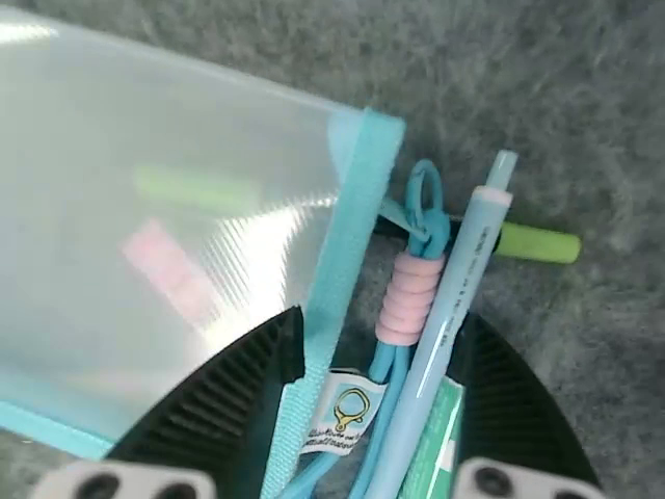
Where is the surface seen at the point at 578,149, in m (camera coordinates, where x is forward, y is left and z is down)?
(0.149, -0.075, -0.032)

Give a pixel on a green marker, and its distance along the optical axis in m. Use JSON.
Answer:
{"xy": [534, 245], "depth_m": 0.150}

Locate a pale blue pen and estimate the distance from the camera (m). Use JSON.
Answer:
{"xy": [458, 282], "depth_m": 0.144}

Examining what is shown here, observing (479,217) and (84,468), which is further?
(479,217)

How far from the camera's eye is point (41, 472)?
0.624ft

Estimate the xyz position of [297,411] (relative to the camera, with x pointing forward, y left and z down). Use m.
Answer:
(0.145, 0.014, 0.050)

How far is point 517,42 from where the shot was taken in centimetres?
14.3

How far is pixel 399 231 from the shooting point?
15.0 centimetres

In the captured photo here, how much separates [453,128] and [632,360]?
0.332 ft

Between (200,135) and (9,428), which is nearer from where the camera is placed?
(200,135)

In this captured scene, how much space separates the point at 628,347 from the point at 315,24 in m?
0.149

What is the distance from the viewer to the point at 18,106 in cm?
16.0

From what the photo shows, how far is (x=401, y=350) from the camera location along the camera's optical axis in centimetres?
15.5

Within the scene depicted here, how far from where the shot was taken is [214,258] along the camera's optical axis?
0.540ft

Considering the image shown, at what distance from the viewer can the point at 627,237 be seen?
154 millimetres

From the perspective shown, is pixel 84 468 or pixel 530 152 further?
pixel 530 152

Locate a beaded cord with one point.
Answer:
(411, 296)

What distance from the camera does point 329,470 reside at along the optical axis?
0.590 feet

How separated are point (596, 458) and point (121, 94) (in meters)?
0.210
